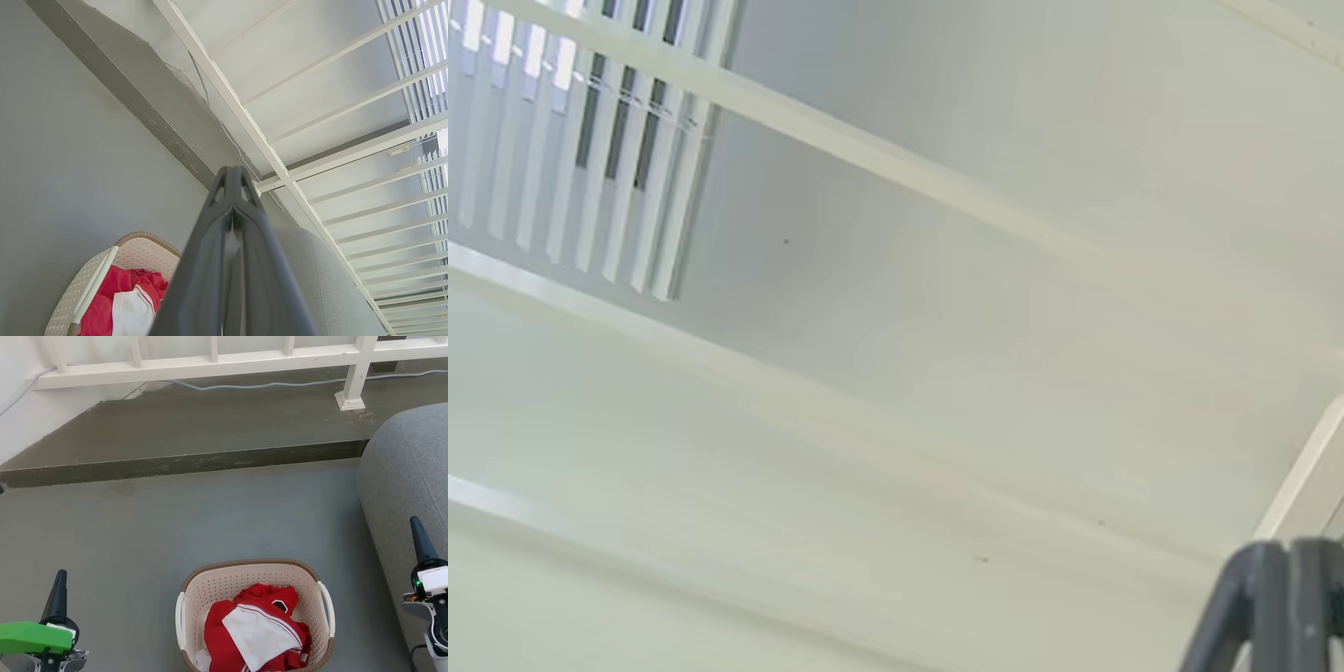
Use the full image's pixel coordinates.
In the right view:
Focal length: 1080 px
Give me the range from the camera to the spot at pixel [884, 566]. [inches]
Its depth is about 38.8 inches.
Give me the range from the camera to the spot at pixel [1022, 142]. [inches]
Its depth is about 38.7 inches.
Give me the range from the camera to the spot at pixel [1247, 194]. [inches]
Its depth is about 37.3 inches.
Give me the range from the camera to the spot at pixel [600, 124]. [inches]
Its depth is about 41.1 inches.
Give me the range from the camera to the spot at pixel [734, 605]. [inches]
Its depth is about 37.2 inches.
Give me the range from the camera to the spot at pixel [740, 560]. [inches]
Its depth is about 38.3 inches.
